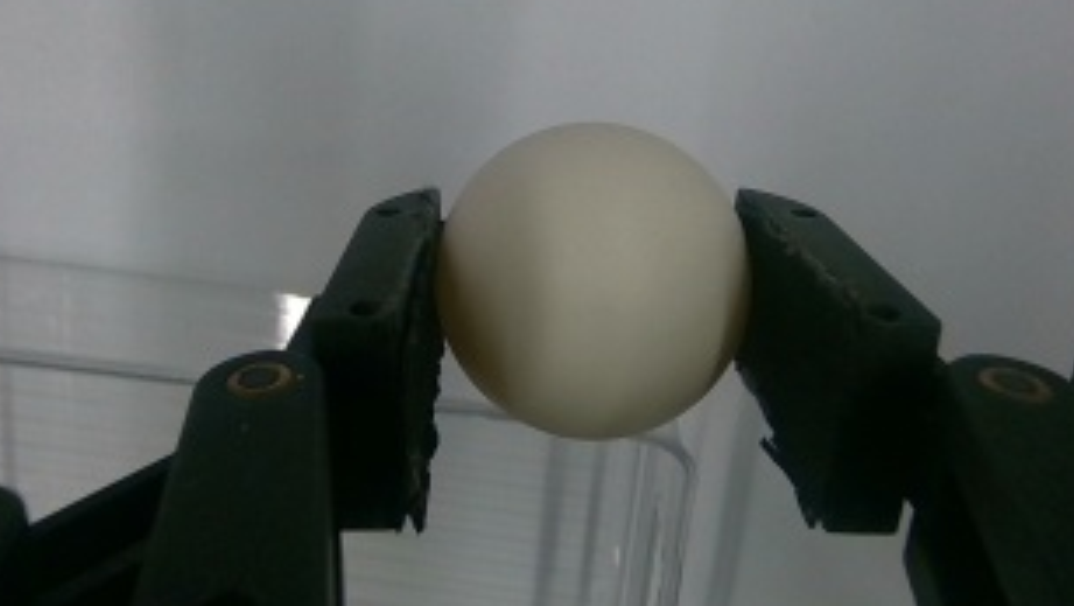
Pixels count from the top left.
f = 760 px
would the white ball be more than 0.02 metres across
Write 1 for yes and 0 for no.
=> 1
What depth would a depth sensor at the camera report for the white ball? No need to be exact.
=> Looking through the camera, the white ball is about 0.08 metres away.
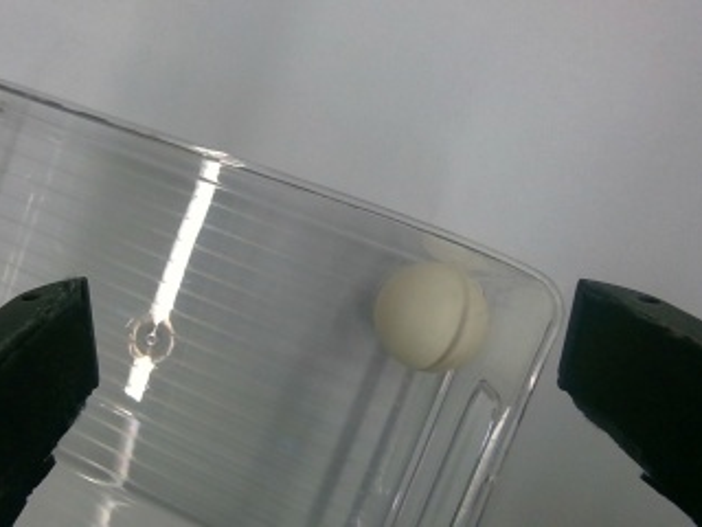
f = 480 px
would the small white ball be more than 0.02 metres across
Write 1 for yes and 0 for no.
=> 1
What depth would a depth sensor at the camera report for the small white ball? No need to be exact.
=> Looking through the camera, the small white ball is about 0.16 metres away.
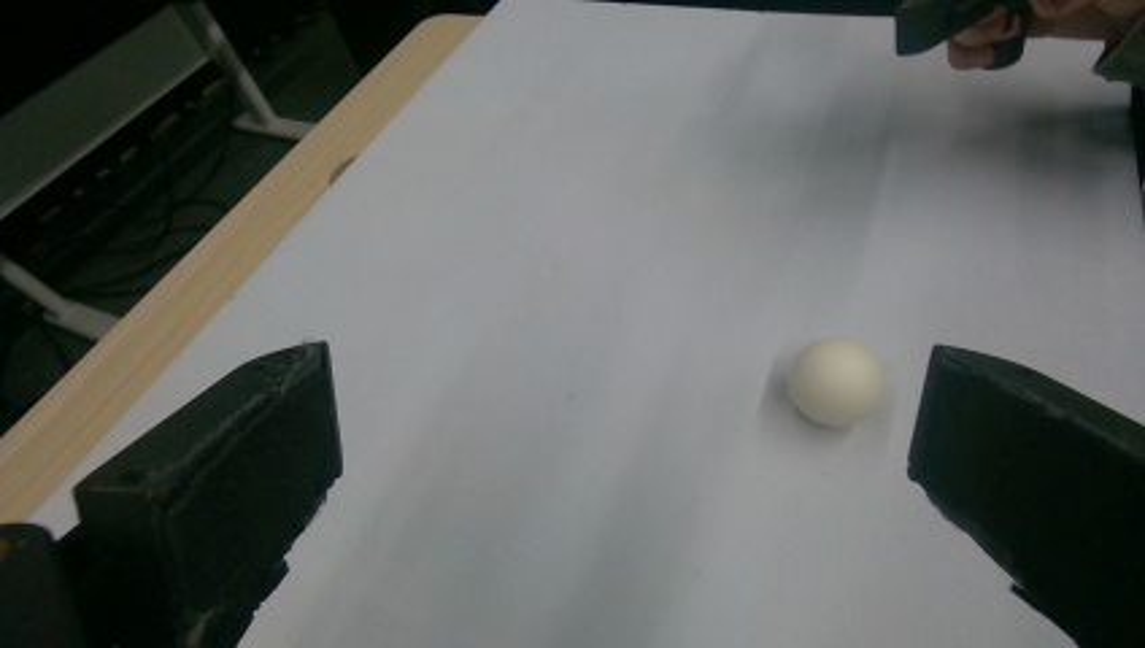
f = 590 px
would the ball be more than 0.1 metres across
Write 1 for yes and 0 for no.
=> 0
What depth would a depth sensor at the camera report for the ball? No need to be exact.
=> Looking through the camera, the ball is about 0.25 metres away.
